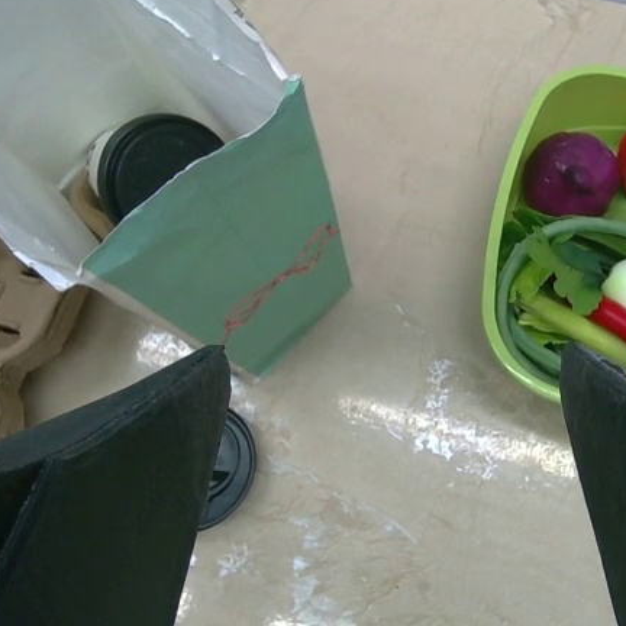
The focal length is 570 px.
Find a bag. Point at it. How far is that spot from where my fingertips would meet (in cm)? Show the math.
Where the fingertips would meet: at (393, 357), depth ≈ 14.9 cm
Bag: at (65, 34), depth ≈ 35.2 cm
Ahead = object depth − fingertip depth = 35.2 − 14.9 = 20.3 cm
Right of the fingertips ≈ -20.6 cm
Down from the fingertips ≈ -17.7 cm
Straight-line distance = √(ahead² + right² + down²) = √(20.3² + (-20.6)² + (-17.7)²) = 33.9 cm
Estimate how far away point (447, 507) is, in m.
0.42
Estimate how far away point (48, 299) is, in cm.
38.5
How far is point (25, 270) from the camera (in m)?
0.43
